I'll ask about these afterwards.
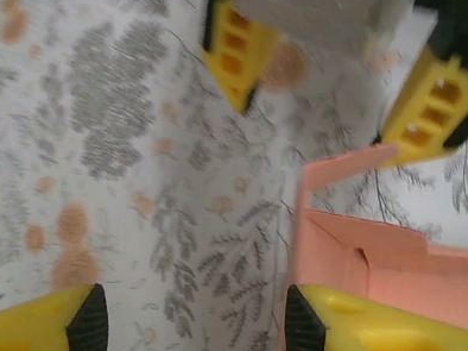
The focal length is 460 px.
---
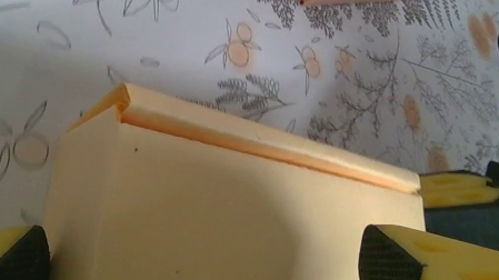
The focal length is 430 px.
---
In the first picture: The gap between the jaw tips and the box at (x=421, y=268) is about 0.187 m.
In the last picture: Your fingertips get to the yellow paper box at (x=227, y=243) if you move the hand 0.005 m right, 0.002 m up and 0.002 m back.
